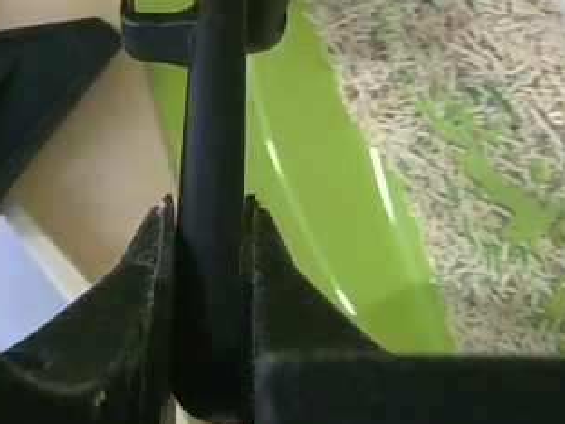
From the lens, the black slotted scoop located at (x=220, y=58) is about 0.143 metres away.
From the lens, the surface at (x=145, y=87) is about 0.253 metres away.
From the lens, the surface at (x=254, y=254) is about 0.118 metres away.
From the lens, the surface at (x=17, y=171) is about 0.221 metres away.
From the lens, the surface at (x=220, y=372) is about 0.116 metres away.
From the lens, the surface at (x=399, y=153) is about 0.277 metres away.
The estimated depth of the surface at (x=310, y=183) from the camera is 0.298 metres.
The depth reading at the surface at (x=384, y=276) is 0.299 metres.
